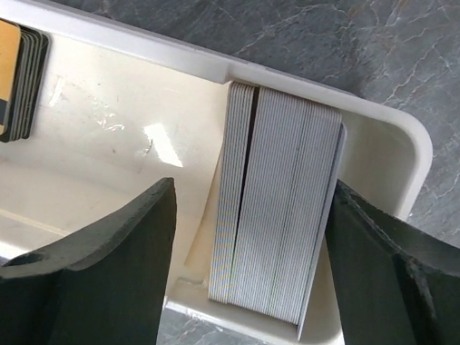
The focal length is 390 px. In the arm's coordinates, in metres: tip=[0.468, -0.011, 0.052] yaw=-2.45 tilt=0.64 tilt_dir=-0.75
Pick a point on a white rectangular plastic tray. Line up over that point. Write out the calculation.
White rectangular plastic tray: pixel (131, 114)
Spot straight below the gripper: (248, 185)
Gap right in the image ≈ -0.063 m
Gap up in the image ≈ 0.018 m
Image right, in the arm's axes = (cos(yaw), sin(yaw)) = (cos(-2.45), sin(-2.45)) = (-0.770, -0.638)
Image up, in the arm's axes = (-sin(yaw), cos(yaw)) = (0.638, -0.770)
Move = gap right × image right + gap up × image up = -0.063 × (-0.770, -0.638) + 0.018 × (0.638, -0.770) = (0.060, 0.026) m
Goal = tip + move = (0.468, -0.011) + (0.060, 0.026) = (0.528, 0.015) m
Length of the move = √(0.060² + 0.026²) = 0.065 m
Lined up before the move (within 0.02 m)? 0.065 ≥ 0.02, so no
